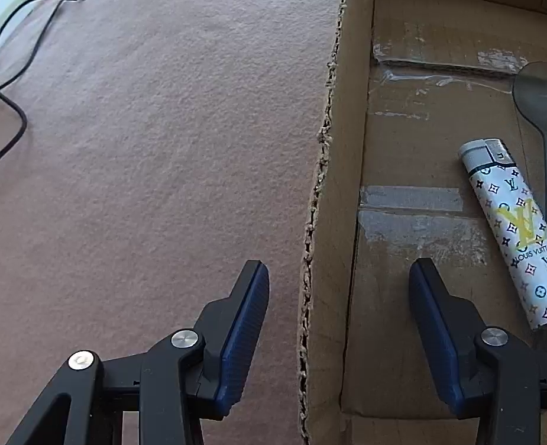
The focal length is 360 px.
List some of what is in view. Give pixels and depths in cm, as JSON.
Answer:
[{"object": "grey plastic spoon", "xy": [544, 95], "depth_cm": 14.2}, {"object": "white patterned lighter", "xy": [520, 234], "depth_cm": 11.0}]

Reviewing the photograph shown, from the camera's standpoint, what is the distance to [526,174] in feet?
0.431

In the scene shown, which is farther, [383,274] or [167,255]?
[167,255]

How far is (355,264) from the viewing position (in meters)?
0.132

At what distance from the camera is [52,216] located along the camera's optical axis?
0.170 metres

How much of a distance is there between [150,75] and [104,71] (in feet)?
0.133

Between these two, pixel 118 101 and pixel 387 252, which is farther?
pixel 118 101

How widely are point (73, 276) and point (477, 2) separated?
28.2cm

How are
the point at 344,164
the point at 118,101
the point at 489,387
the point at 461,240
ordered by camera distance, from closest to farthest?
the point at 489,387, the point at 344,164, the point at 461,240, the point at 118,101

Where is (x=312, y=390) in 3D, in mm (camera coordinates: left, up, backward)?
(-7, -35, -69)

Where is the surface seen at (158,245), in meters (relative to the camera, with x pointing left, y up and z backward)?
(0.050, -0.011, -0.153)

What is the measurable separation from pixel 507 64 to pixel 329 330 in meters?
0.170

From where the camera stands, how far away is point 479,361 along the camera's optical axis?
7.0 cm

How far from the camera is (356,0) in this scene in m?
0.123

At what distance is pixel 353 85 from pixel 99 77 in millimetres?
171

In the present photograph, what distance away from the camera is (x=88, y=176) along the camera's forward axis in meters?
0.175

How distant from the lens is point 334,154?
9.3 centimetres

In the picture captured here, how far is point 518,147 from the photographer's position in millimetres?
137
